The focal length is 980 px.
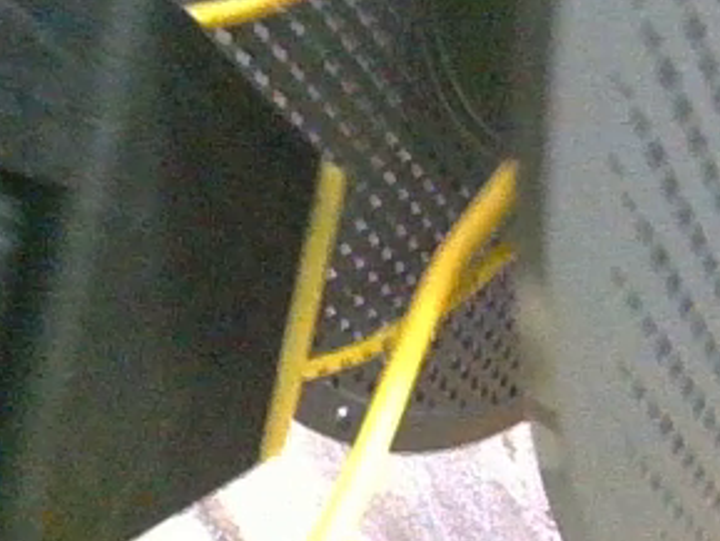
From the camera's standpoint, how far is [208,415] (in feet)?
0.326

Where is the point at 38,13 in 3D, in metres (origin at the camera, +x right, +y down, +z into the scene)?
(-0.018, -0.015, 0.054)

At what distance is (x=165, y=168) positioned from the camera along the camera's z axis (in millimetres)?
85

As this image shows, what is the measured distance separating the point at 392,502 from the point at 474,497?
0.036m

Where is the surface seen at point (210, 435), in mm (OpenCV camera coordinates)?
(-16, 17, 101)

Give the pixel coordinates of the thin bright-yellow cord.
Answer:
(382,430)

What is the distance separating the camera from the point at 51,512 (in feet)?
0.272

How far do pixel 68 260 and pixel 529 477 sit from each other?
1.294 feet

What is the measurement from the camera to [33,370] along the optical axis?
6.3cm

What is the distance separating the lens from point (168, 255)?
0.088 m

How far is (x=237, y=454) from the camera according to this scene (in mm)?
107

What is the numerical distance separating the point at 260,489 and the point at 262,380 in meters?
0.323

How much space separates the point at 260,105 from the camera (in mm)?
95

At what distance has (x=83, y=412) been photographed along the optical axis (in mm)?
83
